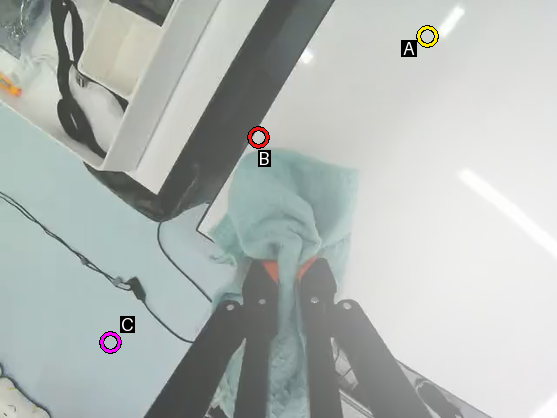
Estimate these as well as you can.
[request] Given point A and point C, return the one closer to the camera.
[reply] point A
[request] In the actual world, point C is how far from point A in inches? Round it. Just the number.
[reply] 71
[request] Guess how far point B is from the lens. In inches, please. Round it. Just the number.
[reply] 8
